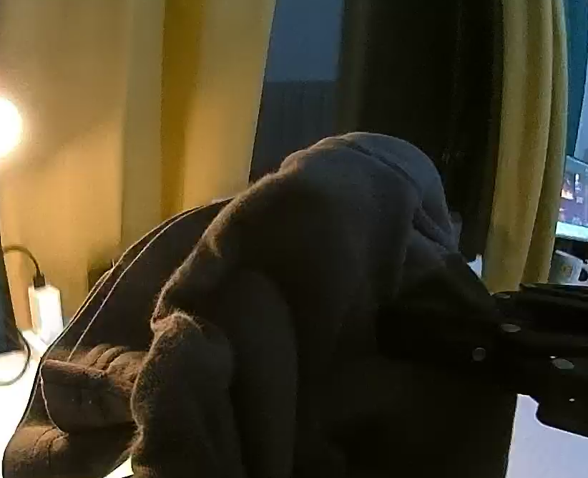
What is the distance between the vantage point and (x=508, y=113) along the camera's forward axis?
2.754 ft

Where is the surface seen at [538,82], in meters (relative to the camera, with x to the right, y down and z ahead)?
(0.525, -0.356, 0.795)

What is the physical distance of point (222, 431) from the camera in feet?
0.265

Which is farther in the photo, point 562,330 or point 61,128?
point 61,128

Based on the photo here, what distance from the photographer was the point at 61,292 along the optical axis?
48.5 cm

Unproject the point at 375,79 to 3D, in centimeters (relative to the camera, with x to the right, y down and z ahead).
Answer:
(21.5, -41.0, 105.5)

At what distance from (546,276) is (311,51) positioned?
0.741m

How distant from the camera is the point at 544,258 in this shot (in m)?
0.903

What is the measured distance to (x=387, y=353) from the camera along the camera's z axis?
0.145 meters

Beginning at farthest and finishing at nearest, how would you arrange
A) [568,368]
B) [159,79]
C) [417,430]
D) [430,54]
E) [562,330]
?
[430,54]
[159,79]
[562,330]
[417,430]
[568,368]

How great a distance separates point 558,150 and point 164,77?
0.826m

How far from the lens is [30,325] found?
0.454 metres

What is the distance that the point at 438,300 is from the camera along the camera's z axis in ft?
0.499

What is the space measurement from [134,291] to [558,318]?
0.168 m

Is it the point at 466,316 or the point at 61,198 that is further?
the point at 61,198

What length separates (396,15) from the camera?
1019 mm

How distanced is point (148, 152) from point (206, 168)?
79 millimetres

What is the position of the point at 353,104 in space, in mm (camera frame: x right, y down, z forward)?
(152, -337, 1053)

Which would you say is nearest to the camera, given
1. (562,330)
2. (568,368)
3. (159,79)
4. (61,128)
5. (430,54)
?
(568,368)

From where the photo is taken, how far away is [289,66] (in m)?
0.920

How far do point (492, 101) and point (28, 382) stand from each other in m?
1.028

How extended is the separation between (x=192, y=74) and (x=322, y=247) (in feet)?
1.499

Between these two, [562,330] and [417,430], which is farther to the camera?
[562,330]
